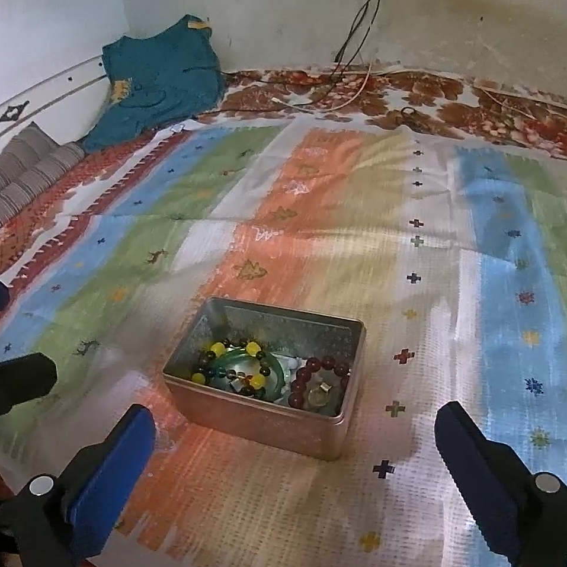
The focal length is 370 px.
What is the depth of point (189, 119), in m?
0.85
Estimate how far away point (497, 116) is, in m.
0.73
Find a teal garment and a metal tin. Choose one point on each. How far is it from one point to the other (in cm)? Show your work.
Teal garment: pixel (165, 77), depth ≈ 88.3 cm
Metal tin: pixel (287, 332), depth ≈ 31.5 cm
Gap across the image ≈ 83.1 cm
Depth gap = 88.3 − 31.5 = 56.8 cm
Straight-line distance = √(gap across the image² + depth gap²) = √(83.1² + 56.8²) = 100.7 cm
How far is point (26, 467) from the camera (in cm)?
24.7
